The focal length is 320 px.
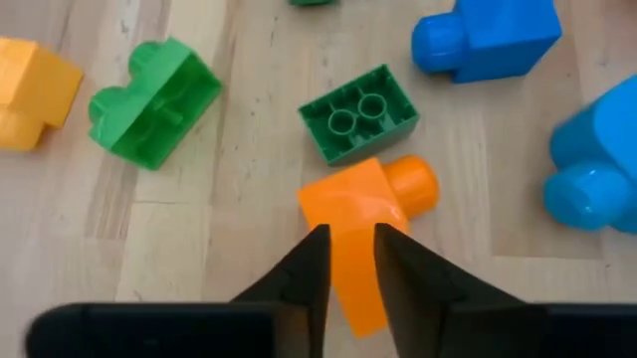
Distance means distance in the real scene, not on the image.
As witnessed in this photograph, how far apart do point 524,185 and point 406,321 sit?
0.380ft

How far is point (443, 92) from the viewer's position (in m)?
0.171

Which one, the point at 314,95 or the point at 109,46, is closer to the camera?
the point at 314,95

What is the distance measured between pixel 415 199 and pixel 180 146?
0.131 meters

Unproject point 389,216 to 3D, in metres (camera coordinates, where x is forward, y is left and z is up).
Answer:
(0.129, -0.028, -0.014)

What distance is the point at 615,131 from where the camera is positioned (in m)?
0.127

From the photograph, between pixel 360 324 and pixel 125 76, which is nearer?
pixel 360 324

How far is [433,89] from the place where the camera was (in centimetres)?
17.2

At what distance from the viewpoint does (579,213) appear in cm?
12.9

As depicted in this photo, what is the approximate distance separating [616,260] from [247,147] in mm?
184

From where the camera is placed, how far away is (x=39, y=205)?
0.606ft

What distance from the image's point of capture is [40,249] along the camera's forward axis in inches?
7.02

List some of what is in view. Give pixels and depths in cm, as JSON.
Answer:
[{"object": "orange brick", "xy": [360, 203], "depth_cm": 13.1}]

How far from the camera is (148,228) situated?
0.174m

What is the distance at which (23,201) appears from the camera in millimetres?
187

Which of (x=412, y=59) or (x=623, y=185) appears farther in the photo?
(x=412, y=59)

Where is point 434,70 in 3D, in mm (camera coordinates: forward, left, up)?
(161, -57, 56)

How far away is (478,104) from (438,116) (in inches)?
0.84
